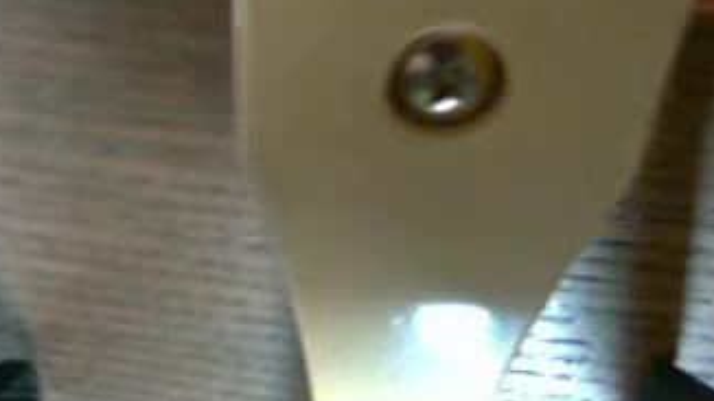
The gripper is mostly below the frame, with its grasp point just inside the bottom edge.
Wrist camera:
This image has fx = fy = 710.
Would you say the cream tool handle is left or right of the gripper? Right, as far as I can tell.
Self-check: in my camera frame, up or down to aim at the cream tool handle? Move up in the image.
